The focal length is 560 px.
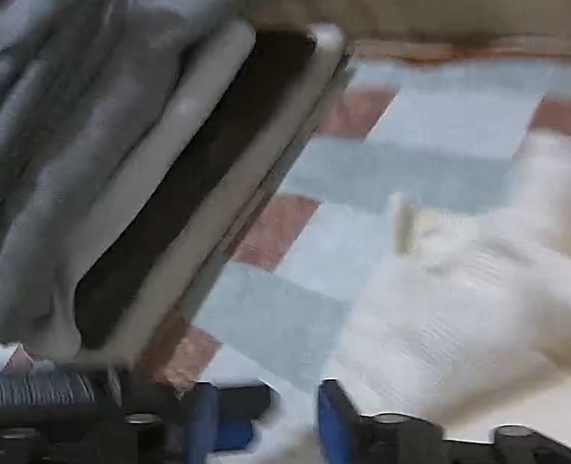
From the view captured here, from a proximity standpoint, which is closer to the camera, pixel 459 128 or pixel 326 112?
pixel 459 128

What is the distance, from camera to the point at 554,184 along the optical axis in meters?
0.30

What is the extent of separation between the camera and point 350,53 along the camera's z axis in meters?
0.54

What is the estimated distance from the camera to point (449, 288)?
0.29 metres

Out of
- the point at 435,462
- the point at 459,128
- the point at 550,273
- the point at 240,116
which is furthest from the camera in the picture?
the point at 240,116

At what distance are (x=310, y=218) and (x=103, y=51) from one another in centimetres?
20.6

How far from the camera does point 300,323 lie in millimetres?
363

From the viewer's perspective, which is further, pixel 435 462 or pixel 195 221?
pixel 195 221

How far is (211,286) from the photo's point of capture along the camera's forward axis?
0.44m

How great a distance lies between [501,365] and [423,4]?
335 mm

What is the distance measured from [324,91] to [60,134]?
25.1 cm

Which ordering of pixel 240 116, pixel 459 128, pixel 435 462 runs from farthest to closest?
pixel 240 116 > pixel 459 128 > pixel 435 462

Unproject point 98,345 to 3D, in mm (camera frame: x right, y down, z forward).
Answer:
(-149, 90, 423)

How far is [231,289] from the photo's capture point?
16.67 inches

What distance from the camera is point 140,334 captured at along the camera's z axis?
0.44m

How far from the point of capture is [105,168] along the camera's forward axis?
1.342 feet

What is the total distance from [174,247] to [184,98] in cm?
12.3

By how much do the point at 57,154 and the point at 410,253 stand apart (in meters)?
0.26

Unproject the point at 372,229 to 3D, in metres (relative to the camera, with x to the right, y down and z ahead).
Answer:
(0.059, -0.002, 0.378)

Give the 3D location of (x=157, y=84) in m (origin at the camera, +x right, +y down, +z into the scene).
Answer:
(-0.099, -0.116, 0.421)

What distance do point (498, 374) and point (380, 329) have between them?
7.7 centimetres

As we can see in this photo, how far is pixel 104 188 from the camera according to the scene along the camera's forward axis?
1.363 ft

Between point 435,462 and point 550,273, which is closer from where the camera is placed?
point 435,462
